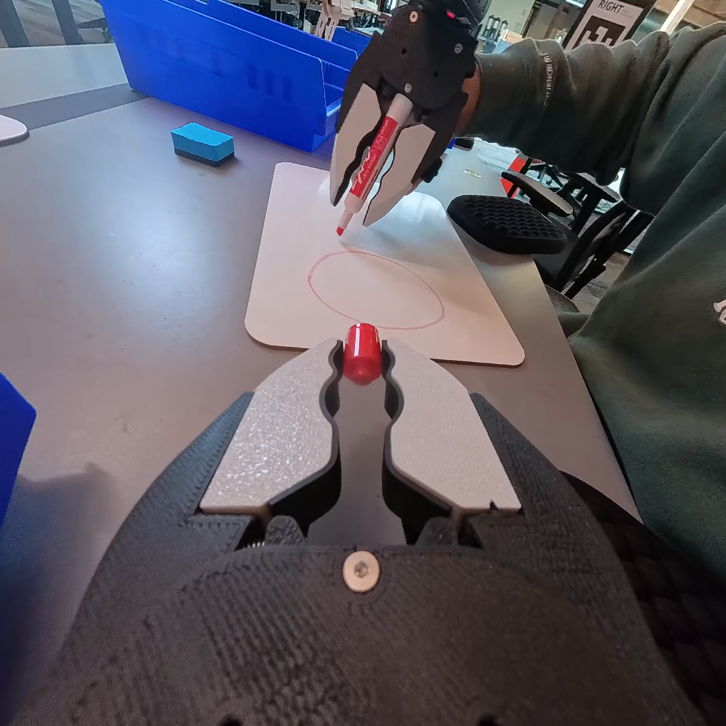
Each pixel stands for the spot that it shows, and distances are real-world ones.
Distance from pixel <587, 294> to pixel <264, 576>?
Straight line: 254.5 cm.
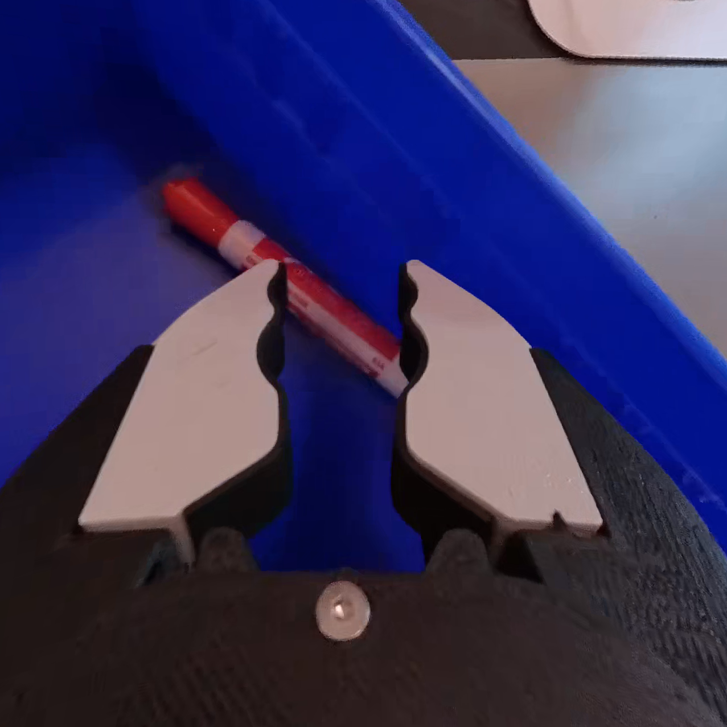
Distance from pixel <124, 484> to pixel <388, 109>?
Straight line: 10.1 cm.
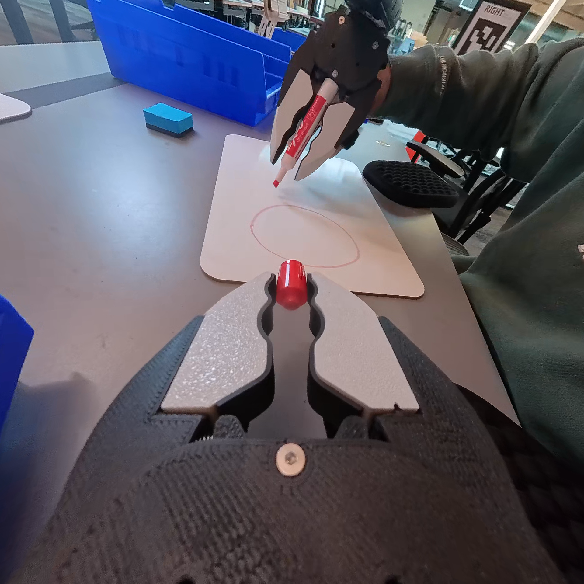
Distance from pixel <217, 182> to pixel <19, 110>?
Straight line: 24.0 cm.
